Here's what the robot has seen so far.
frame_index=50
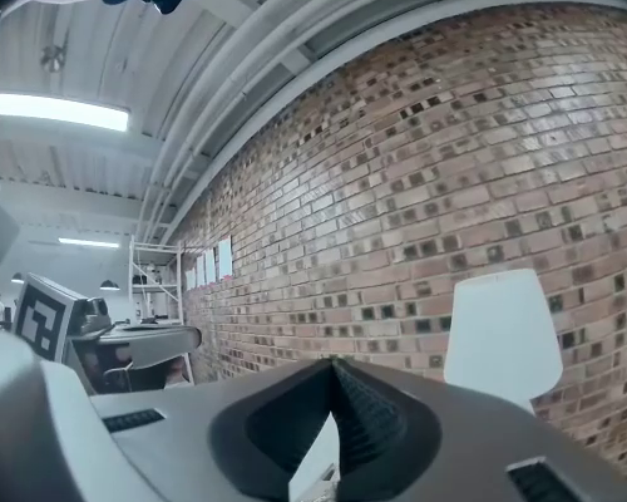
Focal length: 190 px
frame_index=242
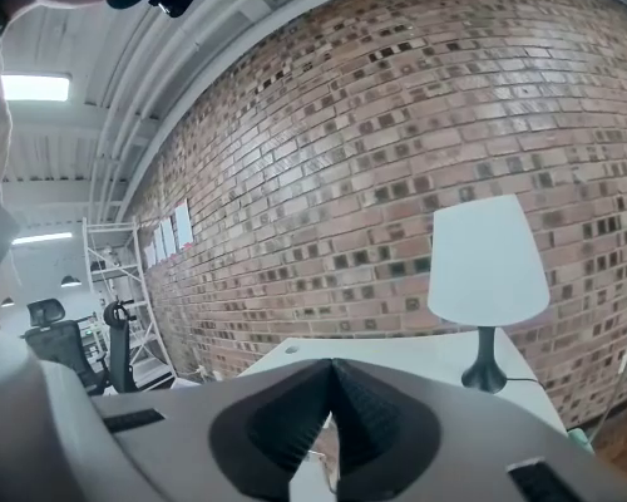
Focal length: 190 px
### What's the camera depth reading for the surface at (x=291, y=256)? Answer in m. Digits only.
0.73

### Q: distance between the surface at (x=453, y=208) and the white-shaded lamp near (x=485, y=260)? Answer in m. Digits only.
0.09

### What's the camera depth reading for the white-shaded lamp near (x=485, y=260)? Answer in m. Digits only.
0.19

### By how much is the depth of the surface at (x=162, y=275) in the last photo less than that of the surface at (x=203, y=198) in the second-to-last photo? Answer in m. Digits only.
0.34

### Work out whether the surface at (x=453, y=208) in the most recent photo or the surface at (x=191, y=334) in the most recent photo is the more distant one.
surface at (x=191, y=334) in the most recent photo

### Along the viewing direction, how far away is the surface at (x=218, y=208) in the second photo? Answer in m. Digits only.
0.92

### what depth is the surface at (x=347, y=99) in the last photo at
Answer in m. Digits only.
0.56

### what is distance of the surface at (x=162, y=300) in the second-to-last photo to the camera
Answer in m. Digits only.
2.41

